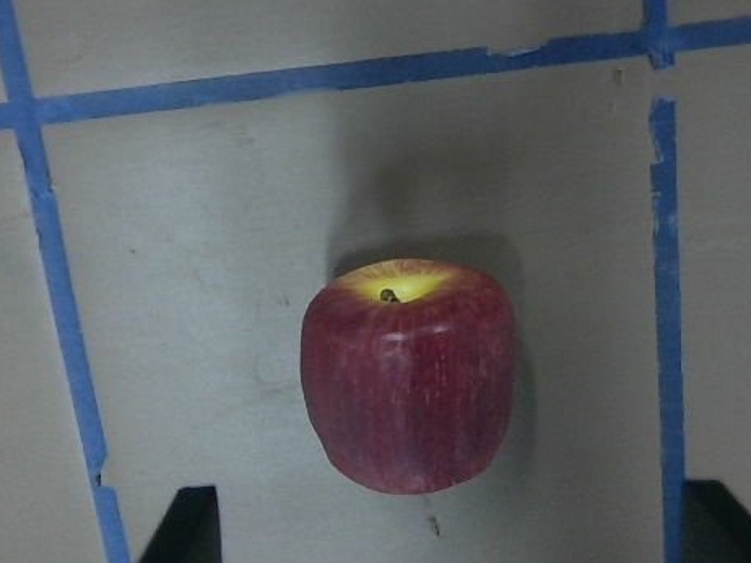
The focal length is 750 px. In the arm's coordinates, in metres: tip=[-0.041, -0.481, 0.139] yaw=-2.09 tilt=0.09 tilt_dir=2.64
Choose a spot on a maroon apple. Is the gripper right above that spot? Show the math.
Maroon apple: pixel (408, 357)
Going straight down, the gripper lands at: (428, 368)
Gap right in the picture ≈ -0.006 m
Gap up in the picture ≈ 0.005 m
Picture right, in the arm's axes = (cos(yaw), sin(yaw)) = (cos(-2.09), sin(-2.09)) = (-0.496, -0.868)
Picture up, in the arm's axes = (-sin(yaw), cos(yaw)) = (0.868, -0.496)
Move = gap right × picture right + gap up × picture up = -0.006 × (-0.496, -0.868) + 0.005 × (0.868, -0.496) = (0.007, 0.003) m
New position = tip + move = (-0.041, -0.481) + (0.007, 0.003) = (-0.034, -0.478) m
Length of the move = √(0.007² + 0.003²) = 0.008 m
Lined up (within 0.02 m)? 0.008 < 0.02, so yes
